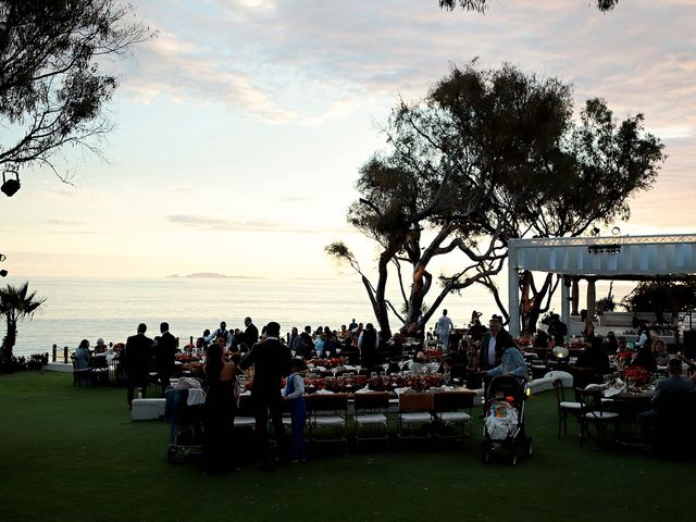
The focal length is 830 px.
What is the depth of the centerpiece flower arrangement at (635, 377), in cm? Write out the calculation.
Edge pixels: (623, 376), (651, 376)
Physical size ≈ 39.0 cm
Size in pixels = 651 − 623 = 28 px
Depth = focal length × physical size ÷ size in pixels = 830 × 39.0 ÷ 28 = 1156.1 cm
